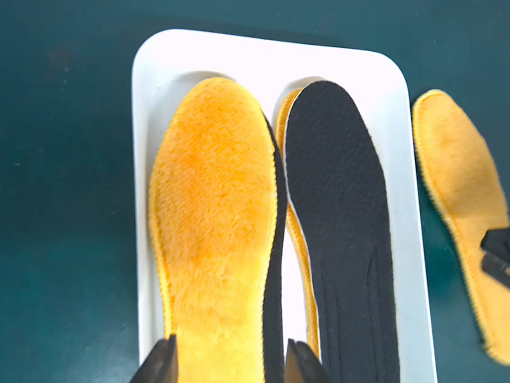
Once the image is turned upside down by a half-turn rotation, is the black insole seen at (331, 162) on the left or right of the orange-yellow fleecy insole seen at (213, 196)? left
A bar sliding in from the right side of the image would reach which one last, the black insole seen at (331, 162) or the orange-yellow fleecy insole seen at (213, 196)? the orange-yellow fleecy insole
